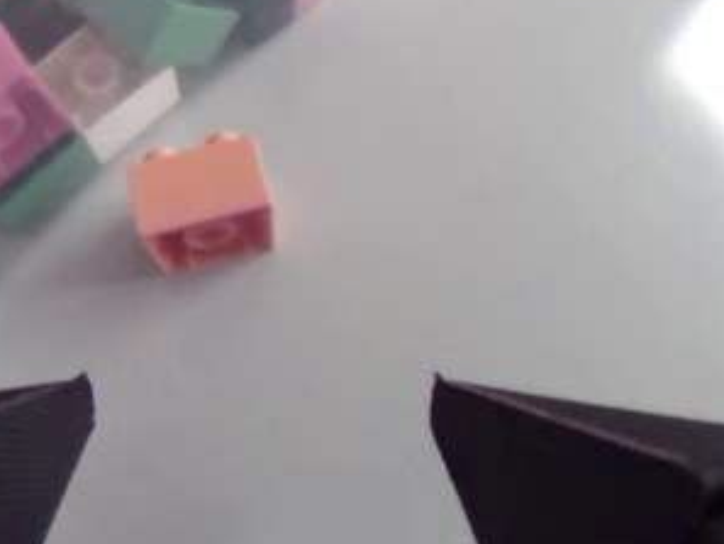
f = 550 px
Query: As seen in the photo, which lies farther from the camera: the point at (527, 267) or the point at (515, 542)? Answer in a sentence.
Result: When the point at (527, 267) and the point at (515, 542) are compared by camera distance, the farther is the point at (527, 267).
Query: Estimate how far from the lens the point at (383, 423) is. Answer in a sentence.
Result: The depth of the point at (383, 423) is 14.2 cm.
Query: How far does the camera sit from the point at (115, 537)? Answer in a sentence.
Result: From the lens, the point at (115, 537) is about 12.3 cm away.
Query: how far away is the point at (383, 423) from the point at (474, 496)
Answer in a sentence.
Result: The straight-line distance between the point at (474, 496) and the point at (383, 423) is 5.4 cm.
